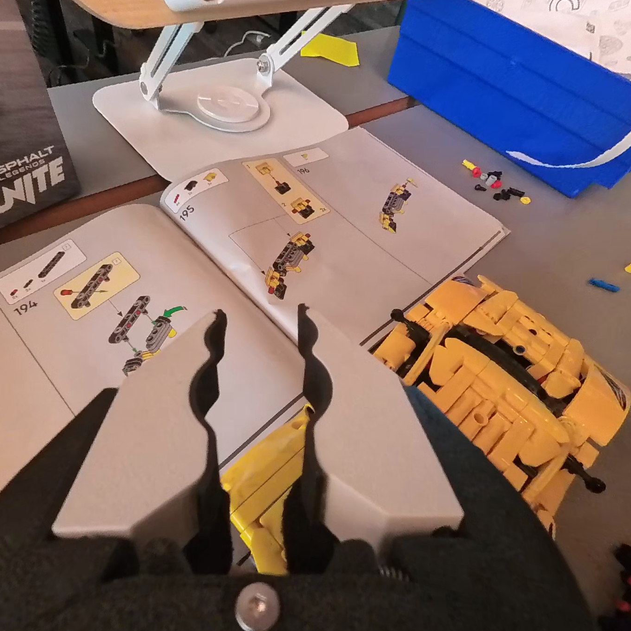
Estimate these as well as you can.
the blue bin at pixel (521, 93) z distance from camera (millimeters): 431
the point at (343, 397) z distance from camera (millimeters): 92
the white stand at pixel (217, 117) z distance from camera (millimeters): 369
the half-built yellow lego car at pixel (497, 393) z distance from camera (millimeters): 187
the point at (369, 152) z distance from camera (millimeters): 411
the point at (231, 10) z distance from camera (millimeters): 238
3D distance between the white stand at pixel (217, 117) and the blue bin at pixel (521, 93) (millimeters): 308
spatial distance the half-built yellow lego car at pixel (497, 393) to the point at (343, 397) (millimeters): 124
